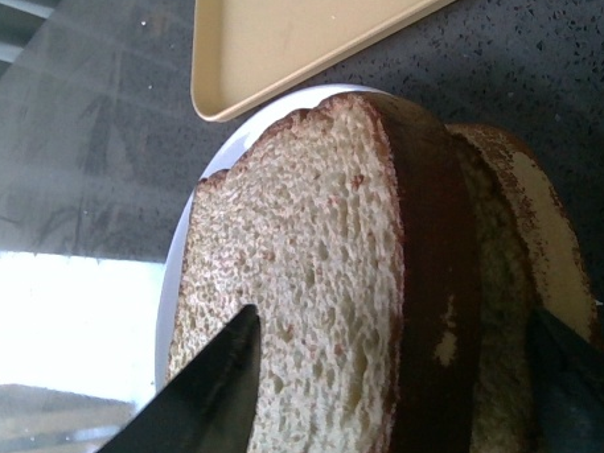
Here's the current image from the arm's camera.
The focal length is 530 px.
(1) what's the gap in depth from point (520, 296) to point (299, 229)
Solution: Close to 0.025 metres.
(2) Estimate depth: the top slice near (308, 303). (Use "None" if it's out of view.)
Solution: The camera is 0.117 metres from the top slice near (308, 303).
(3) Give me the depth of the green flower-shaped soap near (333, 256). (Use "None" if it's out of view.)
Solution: None
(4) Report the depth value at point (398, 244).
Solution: It's about 0.092 metres away.
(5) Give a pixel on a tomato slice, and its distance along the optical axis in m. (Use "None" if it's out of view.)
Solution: None
